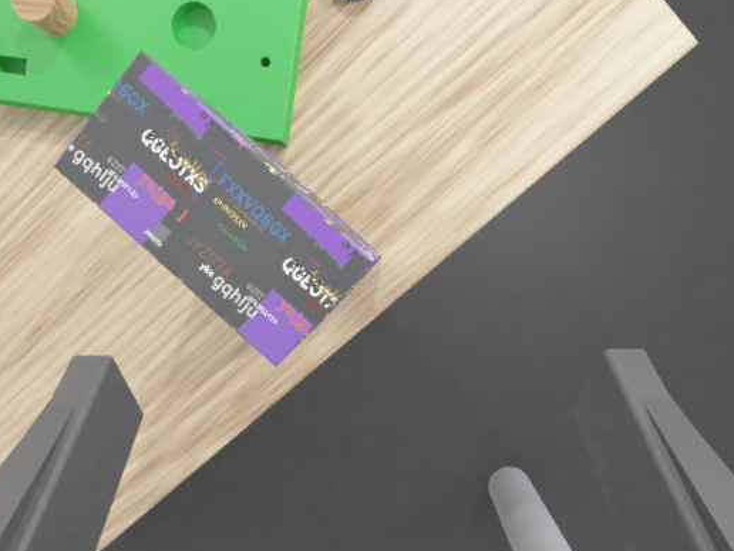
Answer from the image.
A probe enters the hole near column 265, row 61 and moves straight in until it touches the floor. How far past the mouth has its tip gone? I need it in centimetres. About 1.3 centimetres.
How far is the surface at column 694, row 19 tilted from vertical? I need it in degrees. About 90 degrees.
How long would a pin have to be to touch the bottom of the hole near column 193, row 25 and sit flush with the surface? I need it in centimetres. About 1.1 centimetres.
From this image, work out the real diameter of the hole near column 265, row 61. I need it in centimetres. About 0.7 centimetres.
